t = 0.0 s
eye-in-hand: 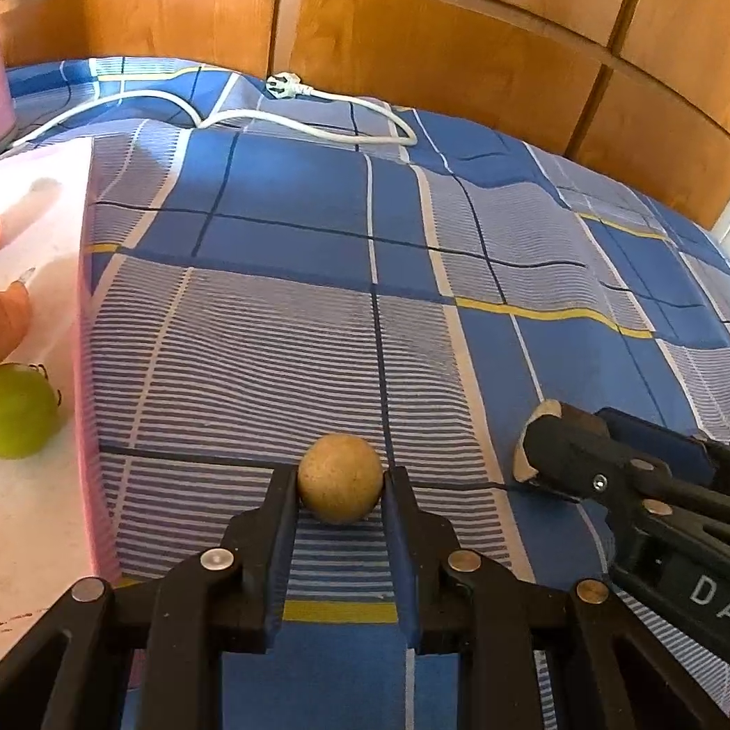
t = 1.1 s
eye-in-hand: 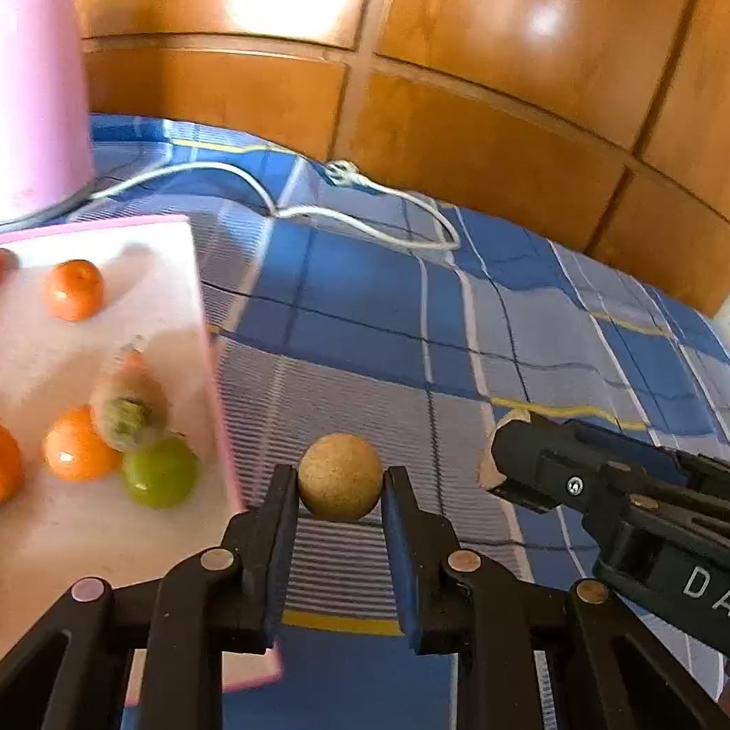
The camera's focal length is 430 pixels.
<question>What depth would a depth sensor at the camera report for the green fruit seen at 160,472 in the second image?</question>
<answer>6.0 in.</answer>
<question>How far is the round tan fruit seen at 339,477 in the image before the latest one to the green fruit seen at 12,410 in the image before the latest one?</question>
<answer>4.0 in.</answer>
